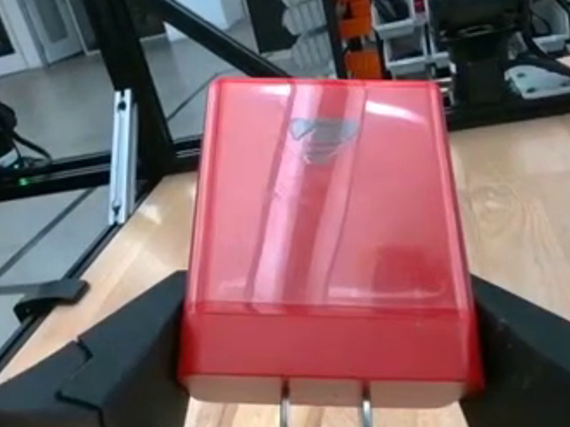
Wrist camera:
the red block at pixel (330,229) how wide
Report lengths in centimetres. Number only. 4.3
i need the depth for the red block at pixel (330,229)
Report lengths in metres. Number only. 0.091
